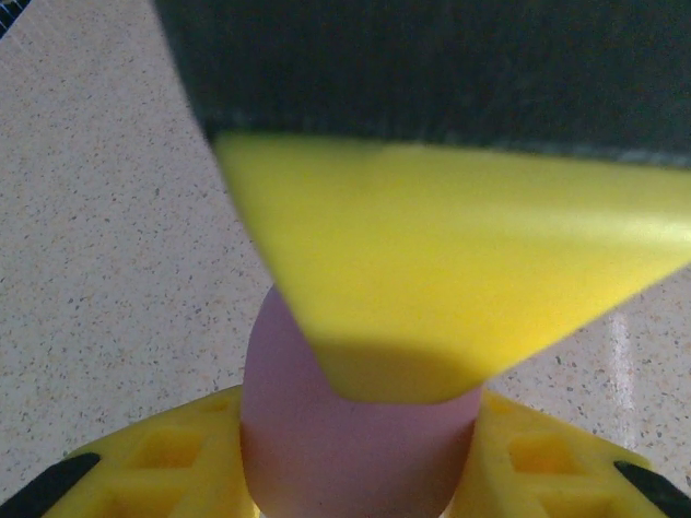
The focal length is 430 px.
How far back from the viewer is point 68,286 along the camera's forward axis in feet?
1.083

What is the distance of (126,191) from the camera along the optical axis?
0.364m

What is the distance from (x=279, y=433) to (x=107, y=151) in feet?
1.313

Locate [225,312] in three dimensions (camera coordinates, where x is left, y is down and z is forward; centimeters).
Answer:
(8.5, 3.8, 30.4)

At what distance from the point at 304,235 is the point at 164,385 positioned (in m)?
0.290

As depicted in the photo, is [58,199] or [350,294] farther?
[58,199]

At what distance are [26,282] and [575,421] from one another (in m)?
0.406

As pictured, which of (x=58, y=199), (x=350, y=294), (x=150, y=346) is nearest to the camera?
(x=350, y=294)

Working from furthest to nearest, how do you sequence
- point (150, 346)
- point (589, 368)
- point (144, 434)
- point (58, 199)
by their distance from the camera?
point (58, 199) > point (150, 346) > point (589, 368) > point (144, 434)

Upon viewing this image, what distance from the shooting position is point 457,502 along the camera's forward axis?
0.071m

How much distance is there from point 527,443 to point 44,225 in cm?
41.3

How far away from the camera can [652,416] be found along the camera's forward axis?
0.790 ft

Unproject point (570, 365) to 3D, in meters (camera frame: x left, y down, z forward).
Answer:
(-0.138, 0.065, 0.259)

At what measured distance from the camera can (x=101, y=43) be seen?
0.460 m

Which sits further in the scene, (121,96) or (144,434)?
(121,96)

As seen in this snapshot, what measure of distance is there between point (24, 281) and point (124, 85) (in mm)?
214

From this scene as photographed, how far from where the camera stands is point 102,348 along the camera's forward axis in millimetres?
304

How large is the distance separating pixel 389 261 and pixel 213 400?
0.189 feet

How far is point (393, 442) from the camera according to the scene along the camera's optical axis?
6.7 cm

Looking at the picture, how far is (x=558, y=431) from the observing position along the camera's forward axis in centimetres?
6.8

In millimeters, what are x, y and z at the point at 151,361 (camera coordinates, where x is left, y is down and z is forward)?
(135, 71, 295)

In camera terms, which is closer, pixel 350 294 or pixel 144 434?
pixel 350 294

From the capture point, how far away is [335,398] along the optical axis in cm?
6.9
